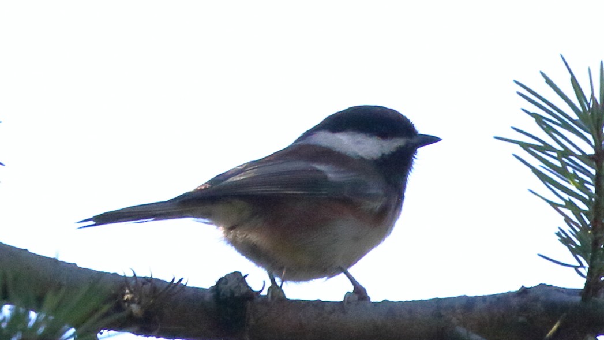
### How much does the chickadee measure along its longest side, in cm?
11.6

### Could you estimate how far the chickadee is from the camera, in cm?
34.8

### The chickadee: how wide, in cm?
5.2

